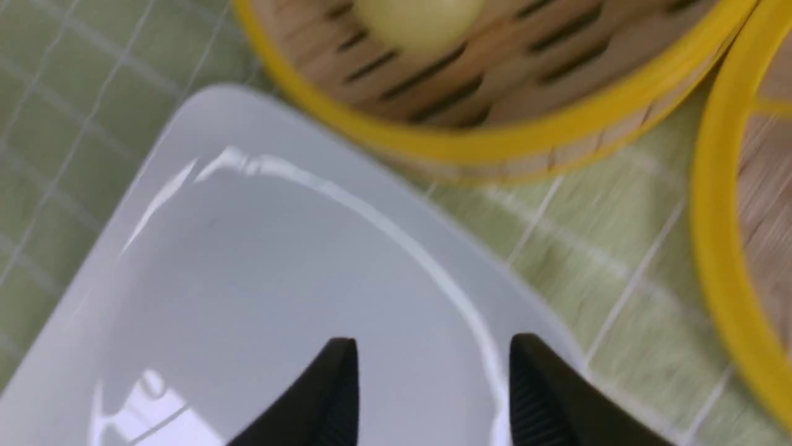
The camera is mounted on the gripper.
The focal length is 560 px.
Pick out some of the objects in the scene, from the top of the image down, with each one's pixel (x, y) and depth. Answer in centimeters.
1. yellow round basket: [534, 88]; 22.7 cm
2. yellow round basket: [741, 203]; 21.6 cm

